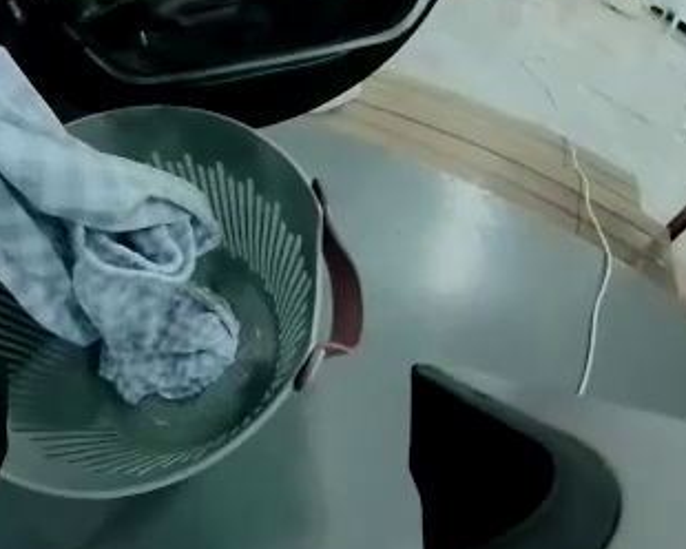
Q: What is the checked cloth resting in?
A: The checked cloth is resting in a round basket with slots in its sides.
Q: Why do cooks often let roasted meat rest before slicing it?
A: Resting helps the meat keep more of its juices when it is cut.
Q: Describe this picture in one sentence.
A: A crumpled, checked cloth lies partly inside a round slotted basket on a smooth grey surface, with a thin white cord off to the right.
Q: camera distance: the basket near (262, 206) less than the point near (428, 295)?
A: Yep.
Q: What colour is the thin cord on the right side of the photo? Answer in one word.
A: White
